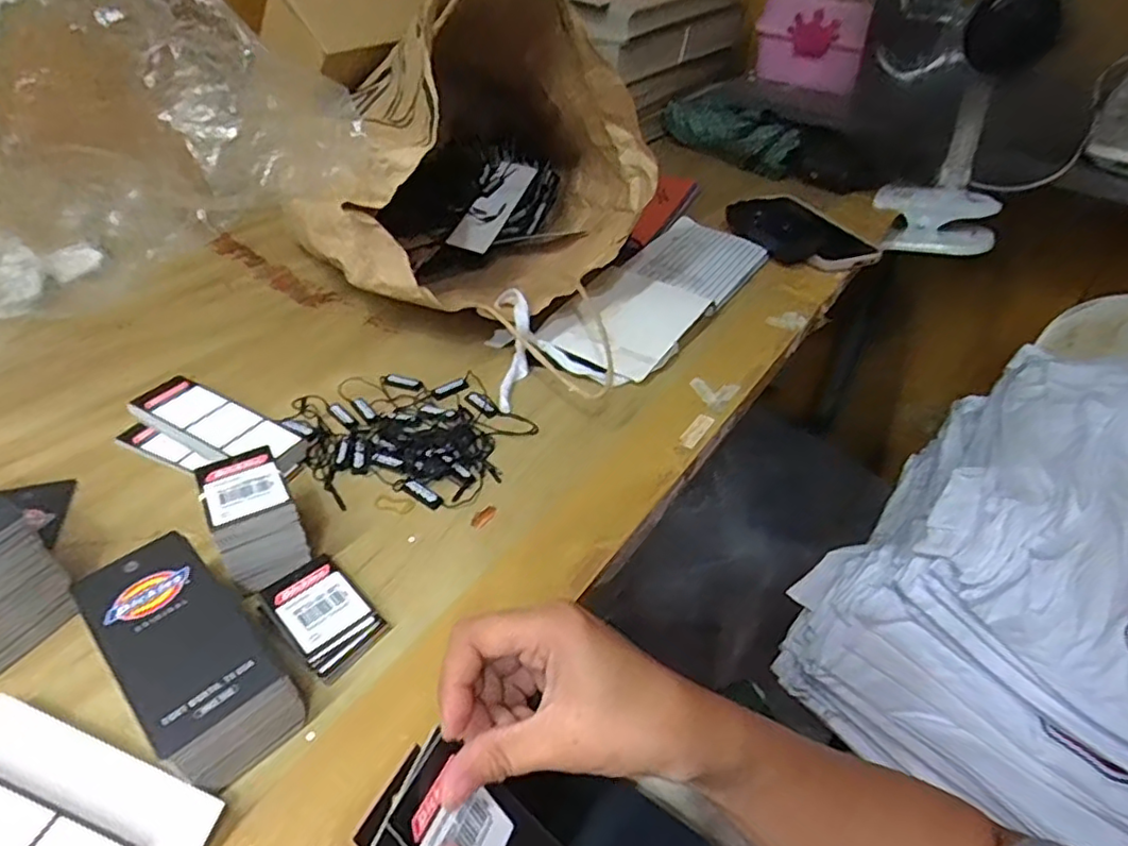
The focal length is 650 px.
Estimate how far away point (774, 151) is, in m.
0.780
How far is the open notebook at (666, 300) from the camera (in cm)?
57.4
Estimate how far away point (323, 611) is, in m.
0.322
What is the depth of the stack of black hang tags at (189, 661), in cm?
29.4
